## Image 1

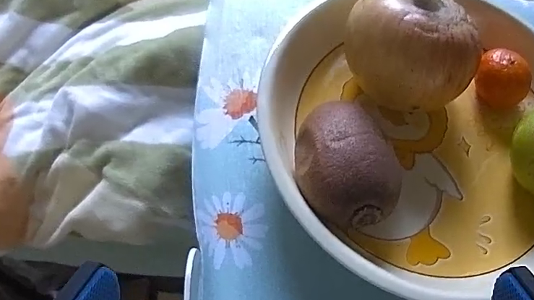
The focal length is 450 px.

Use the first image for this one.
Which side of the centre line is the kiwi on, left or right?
right
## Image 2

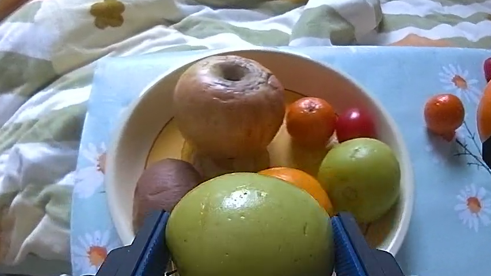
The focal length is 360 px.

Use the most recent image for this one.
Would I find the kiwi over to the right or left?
left
